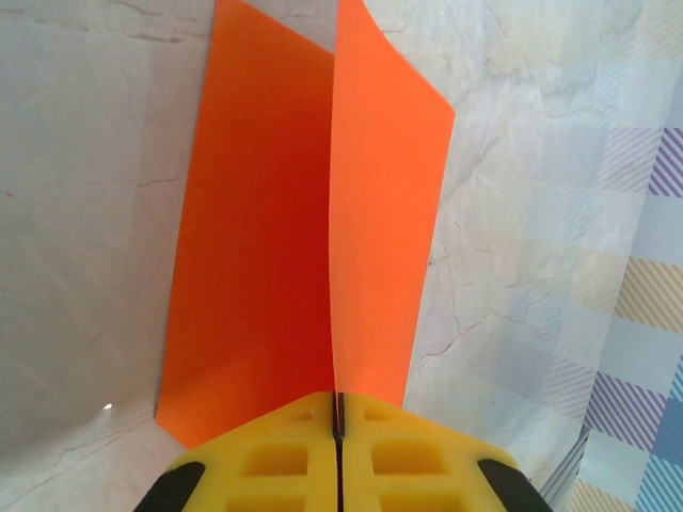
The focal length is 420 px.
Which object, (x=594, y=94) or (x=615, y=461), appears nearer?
(x=594, y=94)

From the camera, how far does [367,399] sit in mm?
84

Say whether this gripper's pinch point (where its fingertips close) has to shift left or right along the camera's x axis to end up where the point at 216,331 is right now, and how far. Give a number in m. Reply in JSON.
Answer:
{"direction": "left", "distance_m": 0.030}

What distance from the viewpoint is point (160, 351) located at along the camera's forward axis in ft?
0.31

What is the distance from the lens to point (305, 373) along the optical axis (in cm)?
12.4

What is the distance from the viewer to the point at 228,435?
0.07 metres

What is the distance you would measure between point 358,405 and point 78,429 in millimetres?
58

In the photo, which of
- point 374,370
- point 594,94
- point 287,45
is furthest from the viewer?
point 594,94

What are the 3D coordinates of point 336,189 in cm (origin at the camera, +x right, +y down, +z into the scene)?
(0.0, -1.9, 11.8)

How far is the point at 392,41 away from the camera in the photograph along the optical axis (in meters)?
0.13

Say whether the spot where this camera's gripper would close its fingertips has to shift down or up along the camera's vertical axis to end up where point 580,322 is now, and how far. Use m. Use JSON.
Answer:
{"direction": "down", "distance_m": 0.028}

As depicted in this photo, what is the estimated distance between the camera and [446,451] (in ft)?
0.21

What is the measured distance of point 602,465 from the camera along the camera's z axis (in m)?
0.62

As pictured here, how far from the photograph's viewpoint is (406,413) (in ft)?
0.26

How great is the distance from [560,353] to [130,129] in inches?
15.78

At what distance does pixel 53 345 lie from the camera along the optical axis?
79mm

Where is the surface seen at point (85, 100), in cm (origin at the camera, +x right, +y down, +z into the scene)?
(-4.4, -2.8, 7.3)

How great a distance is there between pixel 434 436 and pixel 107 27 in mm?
91

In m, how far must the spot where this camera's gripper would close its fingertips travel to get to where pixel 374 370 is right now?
0.06

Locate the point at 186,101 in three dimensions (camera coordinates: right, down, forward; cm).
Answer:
(-3.1, -3.2, 8.6)

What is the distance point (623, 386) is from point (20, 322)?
727 mm

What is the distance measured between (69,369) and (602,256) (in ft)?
1.50

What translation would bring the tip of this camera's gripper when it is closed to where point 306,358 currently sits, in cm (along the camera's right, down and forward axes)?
(-0.9, -0.5, 3.1)

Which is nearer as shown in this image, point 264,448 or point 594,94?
point 264,448

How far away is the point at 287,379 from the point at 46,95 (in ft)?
0.29

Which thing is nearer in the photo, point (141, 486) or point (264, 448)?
point (264, 448)

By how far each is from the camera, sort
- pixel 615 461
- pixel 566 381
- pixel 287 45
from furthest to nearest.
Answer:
pixel 615 461
pixel 566 381
pixel 287 45
